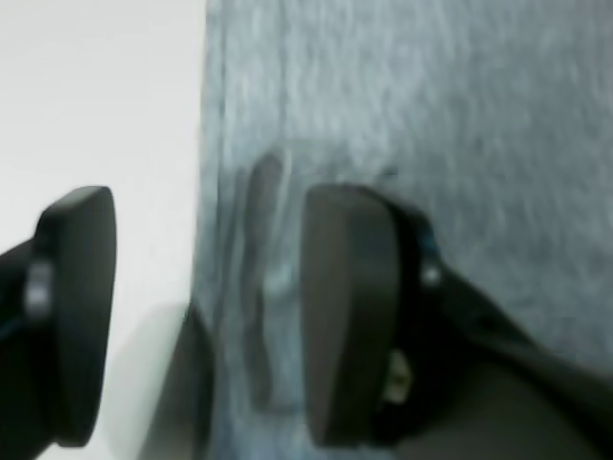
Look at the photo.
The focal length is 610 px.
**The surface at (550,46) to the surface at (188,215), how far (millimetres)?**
131

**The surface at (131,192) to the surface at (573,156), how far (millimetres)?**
136

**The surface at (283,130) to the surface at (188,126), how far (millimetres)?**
29

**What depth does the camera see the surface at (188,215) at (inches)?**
6.8

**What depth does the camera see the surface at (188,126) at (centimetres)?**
17.9

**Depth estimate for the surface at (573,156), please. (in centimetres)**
20.0

